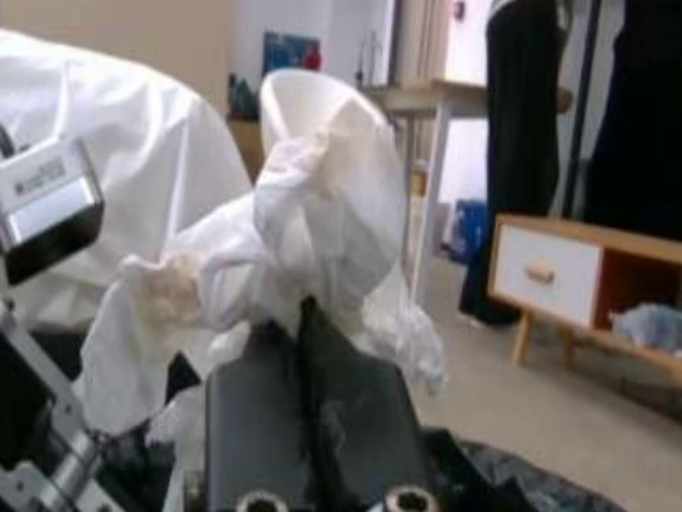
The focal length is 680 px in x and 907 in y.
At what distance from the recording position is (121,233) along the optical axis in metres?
0.660

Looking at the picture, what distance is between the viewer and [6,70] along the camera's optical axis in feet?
2.123

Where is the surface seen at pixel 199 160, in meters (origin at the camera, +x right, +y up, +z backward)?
(-0.148, 0.074, -0.701)

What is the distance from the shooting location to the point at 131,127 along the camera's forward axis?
677 mm

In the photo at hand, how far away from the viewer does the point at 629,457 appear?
1.717 metres

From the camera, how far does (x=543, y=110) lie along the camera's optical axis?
2433 millimetres

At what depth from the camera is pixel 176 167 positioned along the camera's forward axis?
26.95 inches

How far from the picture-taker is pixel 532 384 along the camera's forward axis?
2.145m

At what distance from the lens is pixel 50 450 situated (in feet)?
0.741

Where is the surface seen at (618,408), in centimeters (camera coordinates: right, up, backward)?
(77.3, -33.1, -204.4)

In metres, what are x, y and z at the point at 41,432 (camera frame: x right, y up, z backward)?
(-0.106, -0.046, -0.223)

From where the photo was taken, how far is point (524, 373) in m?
2.258
